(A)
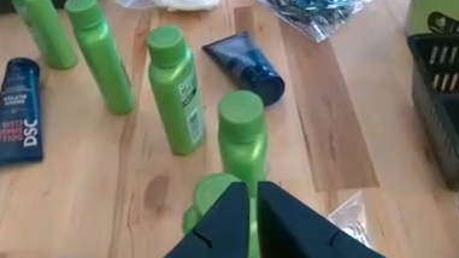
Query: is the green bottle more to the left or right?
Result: left
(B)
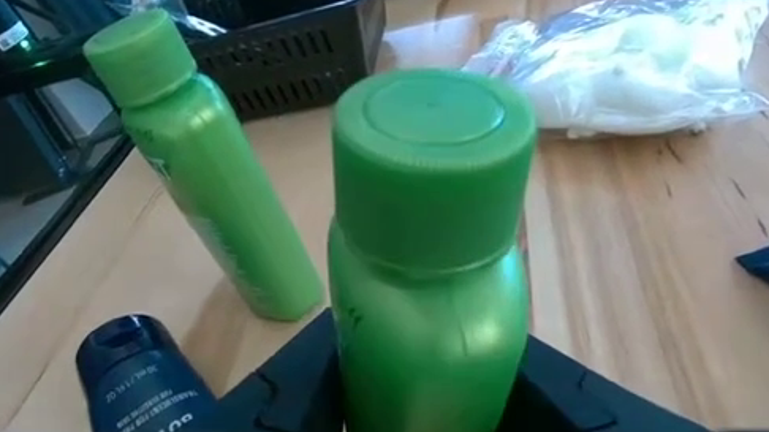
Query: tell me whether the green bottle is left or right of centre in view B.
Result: left
